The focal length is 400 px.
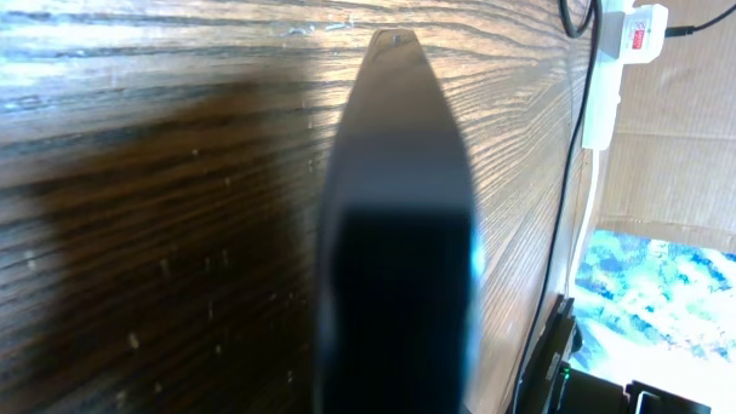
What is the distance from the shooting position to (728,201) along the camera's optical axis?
71.4 cm

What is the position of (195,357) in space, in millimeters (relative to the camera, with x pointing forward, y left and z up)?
(76, 34, -29)

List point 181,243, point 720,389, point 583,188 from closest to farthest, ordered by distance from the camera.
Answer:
1. point 181,243
2. point 583,188
3. point 720,389

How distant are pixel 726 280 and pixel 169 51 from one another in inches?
40.04

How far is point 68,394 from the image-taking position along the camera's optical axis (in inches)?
2.48

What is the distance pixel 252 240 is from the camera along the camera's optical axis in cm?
8.9

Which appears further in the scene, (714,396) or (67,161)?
(714,396)

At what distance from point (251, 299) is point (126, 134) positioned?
0.04 metres

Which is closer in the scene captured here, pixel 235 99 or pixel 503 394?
pixel 235 99

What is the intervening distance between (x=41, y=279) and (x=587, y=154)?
561 mm

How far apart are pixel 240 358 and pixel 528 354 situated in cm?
37.7

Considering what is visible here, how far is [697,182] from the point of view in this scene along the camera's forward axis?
2.388ft

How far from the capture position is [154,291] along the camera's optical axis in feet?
0.24

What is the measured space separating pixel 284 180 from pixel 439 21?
0.09 m

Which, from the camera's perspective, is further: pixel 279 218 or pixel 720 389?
pixel 720 389

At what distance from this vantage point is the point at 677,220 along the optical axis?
2.522ft

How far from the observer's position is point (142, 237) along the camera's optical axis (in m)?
0.07

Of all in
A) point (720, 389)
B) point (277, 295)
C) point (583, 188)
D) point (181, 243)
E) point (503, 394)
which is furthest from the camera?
point (720, 389)

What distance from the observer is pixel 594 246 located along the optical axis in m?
0.88

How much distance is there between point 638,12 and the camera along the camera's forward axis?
37.4 centimetres

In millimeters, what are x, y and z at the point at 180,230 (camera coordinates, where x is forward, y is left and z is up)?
(74, 36, -5)

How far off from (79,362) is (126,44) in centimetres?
5.2

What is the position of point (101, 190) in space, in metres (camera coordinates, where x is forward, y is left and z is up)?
(0.062, 0.043, 0.003)
